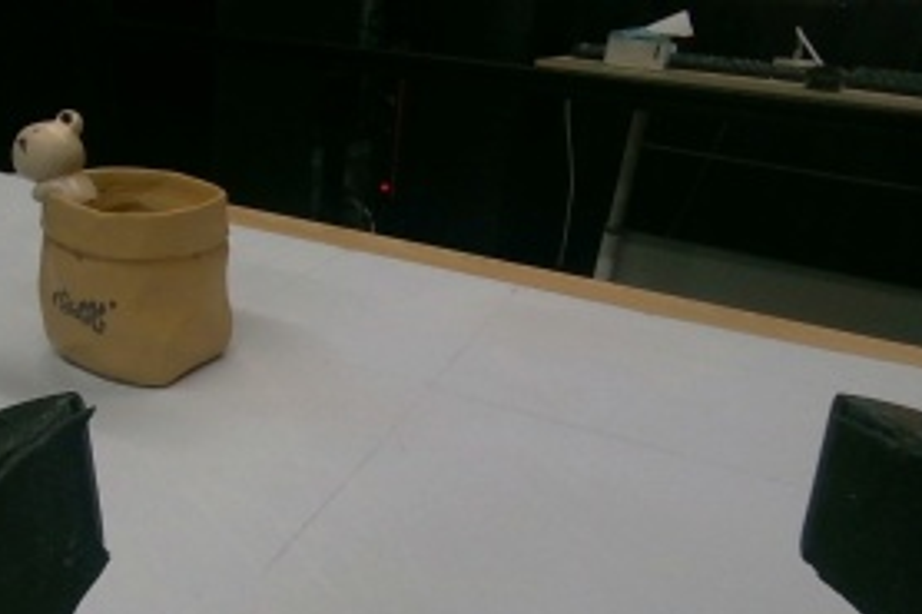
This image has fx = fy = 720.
breadth of the pot seen at (131, 277) (cm) ... 7.8
